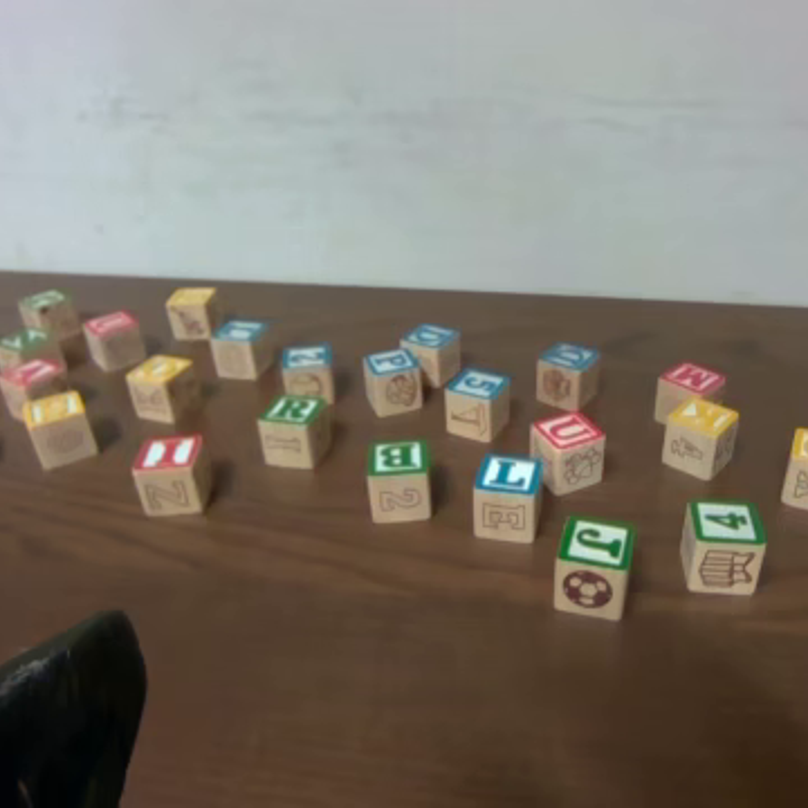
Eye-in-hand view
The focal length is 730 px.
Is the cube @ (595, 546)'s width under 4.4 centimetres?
Yep
